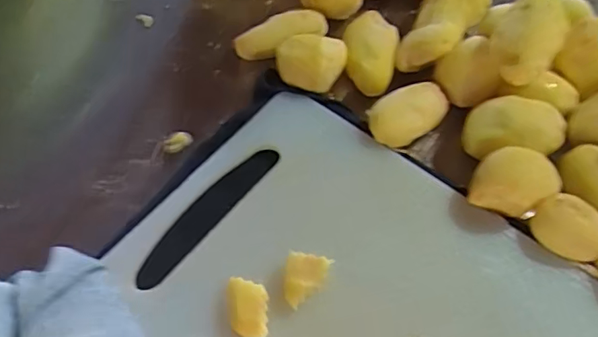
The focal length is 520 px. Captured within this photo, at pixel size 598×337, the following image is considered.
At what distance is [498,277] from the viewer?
0.38m

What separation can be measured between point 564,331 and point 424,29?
0.27 m

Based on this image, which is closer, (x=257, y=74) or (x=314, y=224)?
(x=314, y=224)

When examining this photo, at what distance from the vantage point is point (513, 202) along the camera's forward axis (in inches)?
15.47

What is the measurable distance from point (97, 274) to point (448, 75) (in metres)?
0.33

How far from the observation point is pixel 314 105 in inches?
18.00

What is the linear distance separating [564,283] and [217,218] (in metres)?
0.26

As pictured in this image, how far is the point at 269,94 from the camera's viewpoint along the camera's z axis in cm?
47.0

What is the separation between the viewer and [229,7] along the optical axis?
1.835ft

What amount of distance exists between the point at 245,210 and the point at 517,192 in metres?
0.20

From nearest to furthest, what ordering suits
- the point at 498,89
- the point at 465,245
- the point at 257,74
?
the point at 465,245
the point at 498,89
the point at 257,74

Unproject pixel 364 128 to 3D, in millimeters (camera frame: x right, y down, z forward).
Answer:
(57, -34, 455)

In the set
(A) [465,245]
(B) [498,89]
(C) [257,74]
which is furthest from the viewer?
(C) [257,74]

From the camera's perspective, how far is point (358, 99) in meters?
0.53

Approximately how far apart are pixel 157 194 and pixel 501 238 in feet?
0.90

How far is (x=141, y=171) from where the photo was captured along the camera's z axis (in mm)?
448

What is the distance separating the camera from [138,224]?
0.41m

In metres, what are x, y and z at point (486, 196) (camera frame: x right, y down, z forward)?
(0.142, 0.021, 0.398)

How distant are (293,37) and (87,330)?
12.81 inches

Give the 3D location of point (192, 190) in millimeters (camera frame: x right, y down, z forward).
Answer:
(-87, 18, 428)

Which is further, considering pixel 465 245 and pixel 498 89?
pixel 498 89

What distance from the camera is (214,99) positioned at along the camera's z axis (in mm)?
486

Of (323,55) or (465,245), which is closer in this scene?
(465,245)
